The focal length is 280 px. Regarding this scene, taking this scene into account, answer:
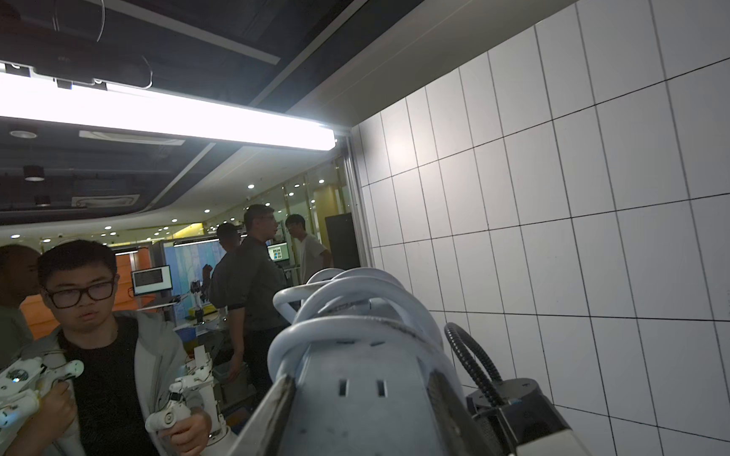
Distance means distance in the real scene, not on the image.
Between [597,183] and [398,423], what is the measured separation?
56.8 centimetres

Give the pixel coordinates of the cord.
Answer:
[351, 286]

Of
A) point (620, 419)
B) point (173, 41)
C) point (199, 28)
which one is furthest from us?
point (173, 41)

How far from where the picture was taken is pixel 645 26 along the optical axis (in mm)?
420

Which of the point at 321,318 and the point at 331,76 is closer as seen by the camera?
the point at 321,318

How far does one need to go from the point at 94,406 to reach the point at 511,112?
4.076 feet

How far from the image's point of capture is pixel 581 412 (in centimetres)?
53.3

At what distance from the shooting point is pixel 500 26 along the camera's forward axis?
2.15m

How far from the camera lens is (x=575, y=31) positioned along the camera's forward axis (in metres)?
0.47

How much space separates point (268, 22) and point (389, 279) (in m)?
2.81

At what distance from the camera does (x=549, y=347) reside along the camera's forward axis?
1.824ft

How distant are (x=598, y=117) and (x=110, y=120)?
76.6 cm

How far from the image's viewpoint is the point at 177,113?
473 millimetres

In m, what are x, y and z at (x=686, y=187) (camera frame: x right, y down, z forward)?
(0.469, -0.056, 0.415)

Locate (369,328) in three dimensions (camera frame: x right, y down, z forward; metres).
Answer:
(0.001, 0.035, 0.106)

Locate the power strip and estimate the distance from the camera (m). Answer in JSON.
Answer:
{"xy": [364, 406], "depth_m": 0.081}

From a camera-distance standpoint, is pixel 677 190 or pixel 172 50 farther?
pixel 172 50

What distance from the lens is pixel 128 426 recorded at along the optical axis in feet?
2.62

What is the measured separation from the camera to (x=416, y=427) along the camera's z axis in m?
0.08
